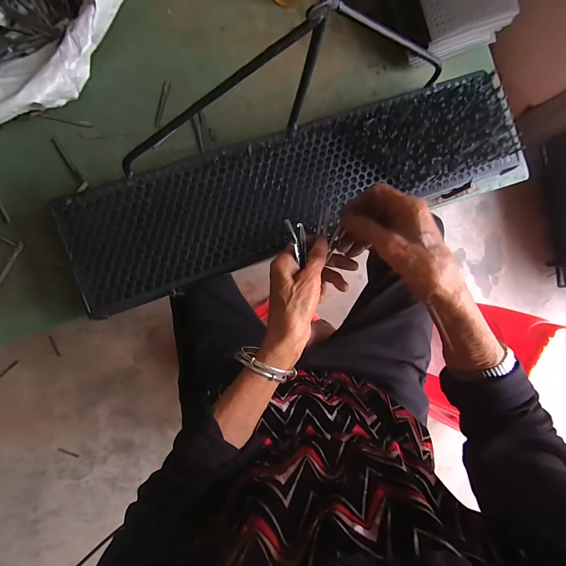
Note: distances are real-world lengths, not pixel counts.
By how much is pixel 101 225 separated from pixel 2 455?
1033 mm

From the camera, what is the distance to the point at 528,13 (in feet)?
3.273

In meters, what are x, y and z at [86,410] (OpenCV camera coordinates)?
(-0.626, 0.404, 0.937)

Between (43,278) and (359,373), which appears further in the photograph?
(359,373)

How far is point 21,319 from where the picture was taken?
0.385 meters

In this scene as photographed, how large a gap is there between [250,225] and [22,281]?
306 millimetres

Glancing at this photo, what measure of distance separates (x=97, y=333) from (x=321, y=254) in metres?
0.890

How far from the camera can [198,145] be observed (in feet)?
1.373

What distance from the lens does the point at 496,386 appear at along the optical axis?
12.40 inches

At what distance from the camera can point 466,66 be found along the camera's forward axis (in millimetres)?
526

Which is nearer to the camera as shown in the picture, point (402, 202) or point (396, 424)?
point (402, 202)

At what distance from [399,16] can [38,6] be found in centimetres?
50.2

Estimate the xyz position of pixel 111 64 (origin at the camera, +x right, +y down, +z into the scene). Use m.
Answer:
(-0.235, -0.301, 0.400)

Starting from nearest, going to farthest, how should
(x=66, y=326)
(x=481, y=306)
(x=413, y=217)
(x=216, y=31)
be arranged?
(x=413, y=217) < (x=216, y=31) < (x=481, y=306) < (x=66, y=326)

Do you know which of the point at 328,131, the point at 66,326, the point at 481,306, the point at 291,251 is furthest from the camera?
the point at 66,326

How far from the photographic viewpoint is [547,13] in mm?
951

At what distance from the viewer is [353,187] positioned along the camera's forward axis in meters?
0.384

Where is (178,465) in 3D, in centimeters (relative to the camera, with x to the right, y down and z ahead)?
(-10.1, 17.7, 28.6)

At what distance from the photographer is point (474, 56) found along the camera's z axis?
1.685 feet

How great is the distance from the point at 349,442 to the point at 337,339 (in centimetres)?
20.4

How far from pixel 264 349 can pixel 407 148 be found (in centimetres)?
30.5

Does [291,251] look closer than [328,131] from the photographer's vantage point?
Yes

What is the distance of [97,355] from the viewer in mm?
939
